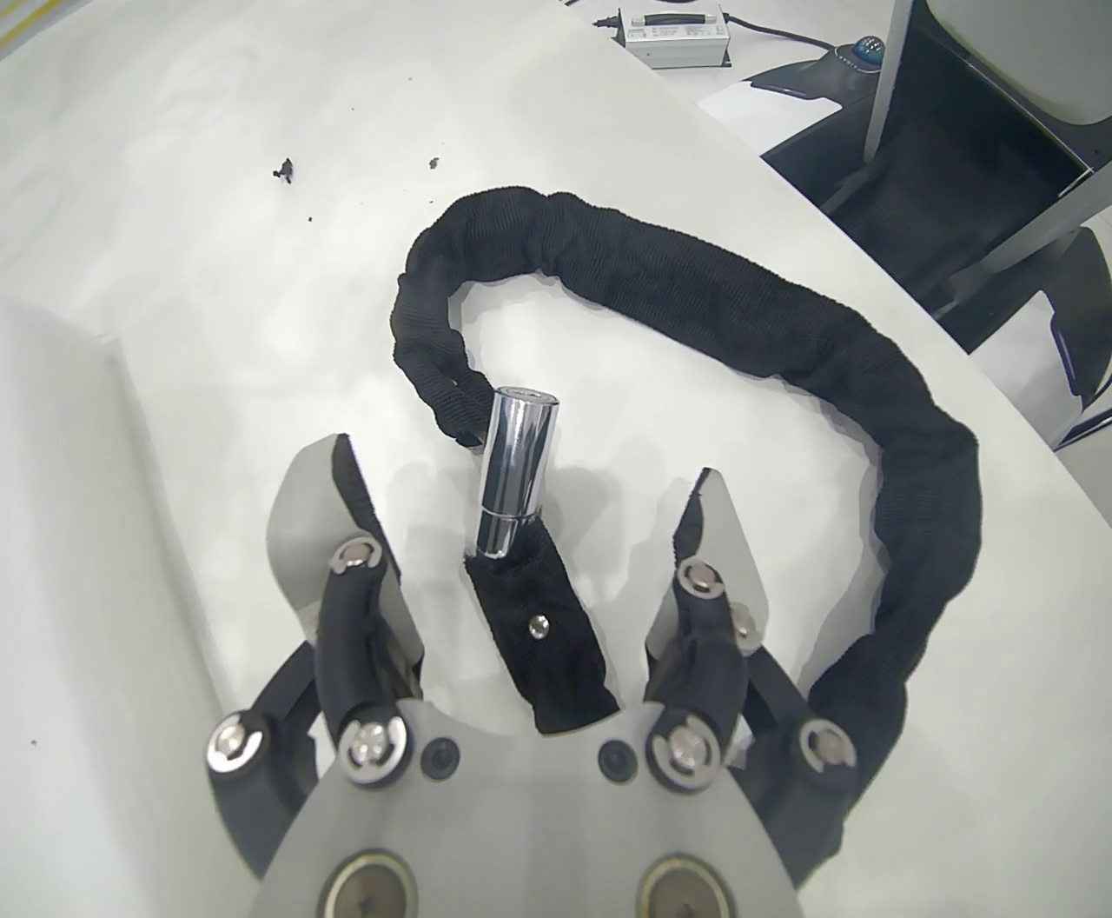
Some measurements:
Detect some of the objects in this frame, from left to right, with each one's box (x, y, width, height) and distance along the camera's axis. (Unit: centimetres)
- black fabric chain lock: [391, 188, 591, 607]; 14.7 cm
- white power adapter: [617, 3, 113, 66]; 89.7 cm
- blue ball: [852, 36, 32, 30]; 46.0 cm

